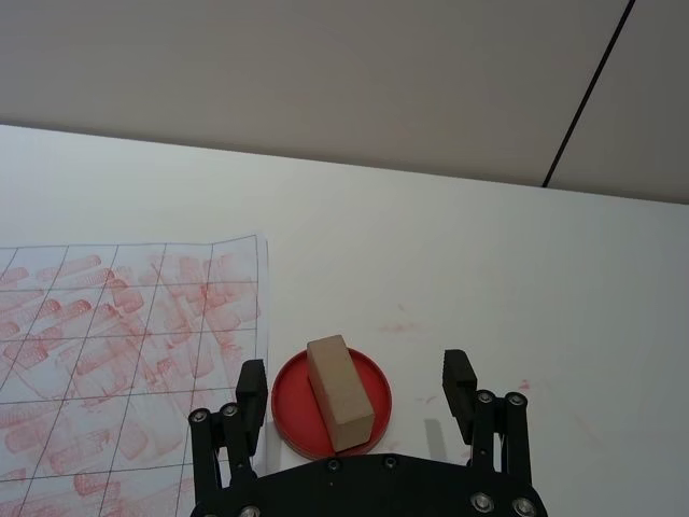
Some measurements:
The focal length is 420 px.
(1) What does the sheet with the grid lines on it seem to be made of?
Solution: It seems to be made of paper.
(2) Let me know the depth of the spot at <610, 226>.
Solution: Approx. 0.356 m.
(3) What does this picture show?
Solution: A black gripper is over a white surface with a tan block on a round red dish, next to a gridded white sheet covered in reddish marks.
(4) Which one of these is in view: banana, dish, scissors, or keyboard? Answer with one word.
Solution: Dish
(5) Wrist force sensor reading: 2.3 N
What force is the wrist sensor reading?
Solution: 2.3 N
